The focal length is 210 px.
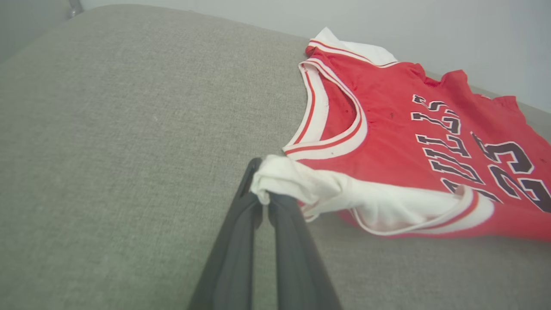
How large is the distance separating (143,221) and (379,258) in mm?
169

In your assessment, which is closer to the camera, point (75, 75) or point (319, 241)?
point (319, 241)

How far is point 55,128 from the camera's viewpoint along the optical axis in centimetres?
16.6

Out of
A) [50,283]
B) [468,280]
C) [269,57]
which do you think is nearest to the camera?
[50,283]

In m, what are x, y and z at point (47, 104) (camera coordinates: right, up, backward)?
(-0.203, 0.039, -0.180)

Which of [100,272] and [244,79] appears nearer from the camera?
[100,272]

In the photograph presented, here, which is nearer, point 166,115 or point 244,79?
point 166,115

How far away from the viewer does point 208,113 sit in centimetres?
20.2

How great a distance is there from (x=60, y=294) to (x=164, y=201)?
7.3 centimetres

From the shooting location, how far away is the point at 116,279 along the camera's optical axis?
0.118 metres

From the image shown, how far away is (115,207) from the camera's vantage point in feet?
0.458

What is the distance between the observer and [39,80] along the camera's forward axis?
196mm

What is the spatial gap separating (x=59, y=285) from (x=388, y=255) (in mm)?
215

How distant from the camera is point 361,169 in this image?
186mm

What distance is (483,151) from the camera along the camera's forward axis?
24.2 centimetres

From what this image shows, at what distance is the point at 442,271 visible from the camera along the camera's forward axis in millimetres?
160

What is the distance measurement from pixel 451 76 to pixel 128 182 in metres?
0.443

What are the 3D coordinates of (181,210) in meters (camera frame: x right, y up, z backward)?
(-0.065, -0.044, -0.146)

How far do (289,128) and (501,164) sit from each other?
9.83 inches

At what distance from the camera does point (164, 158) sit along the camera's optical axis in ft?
0.546

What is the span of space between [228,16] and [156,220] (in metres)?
0.523

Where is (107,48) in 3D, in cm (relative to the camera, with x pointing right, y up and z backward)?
(-19.7, 11.7, -24.2)

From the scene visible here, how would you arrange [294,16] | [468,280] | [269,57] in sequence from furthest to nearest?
[294,16] > [269,57] > [468,280]
